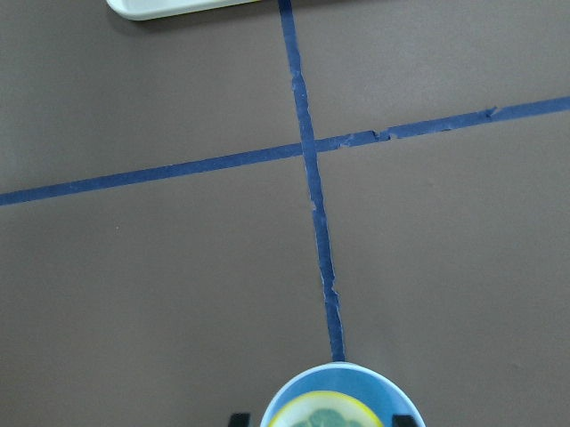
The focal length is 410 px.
Let me know the depth of the slice at 321,413. Measure in inches. Round it. Answer in JSON.
Answer:
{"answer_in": 9}
is the surface at 503,117 further away than 9 inches from cam
Answer in JSON.
Answer:
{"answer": true}
Need the farther of the surface at 195,342 and the surface at 208,40 from the camera. Answer in JSON.
Answer:
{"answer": "surface at 208,40"}
depth of the surface at 357,141
Measure in inches. Round it. Answer in JSON.
Answer:
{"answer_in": 12}
How far away does the surface at 507,42 sit from the point where this was shot in inches? Round it. Answer in JSON.
Answer:
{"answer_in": 12}
For this image, determine the depth of the surface at 30,195. Measure in inches. Round it. Answer in JSON.
Answer:
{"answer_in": 13}
